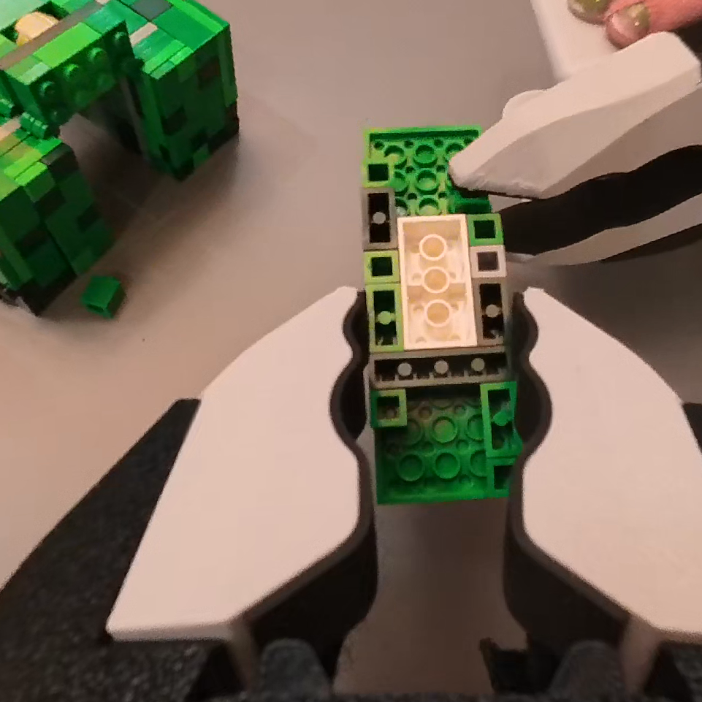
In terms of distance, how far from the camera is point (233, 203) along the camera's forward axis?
22.1 cm

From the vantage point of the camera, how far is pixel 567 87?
12.1 centimetres

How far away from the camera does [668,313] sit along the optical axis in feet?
0.738

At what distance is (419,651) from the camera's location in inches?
6.82

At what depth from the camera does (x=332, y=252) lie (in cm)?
21.9

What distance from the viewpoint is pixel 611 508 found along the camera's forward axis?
0.236ft

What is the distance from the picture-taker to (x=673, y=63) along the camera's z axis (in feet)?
0.370

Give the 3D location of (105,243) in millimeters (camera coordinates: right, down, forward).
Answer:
(-77, -36, 206)

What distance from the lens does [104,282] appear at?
196 mm

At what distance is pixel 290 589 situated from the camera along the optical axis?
6.8 cm
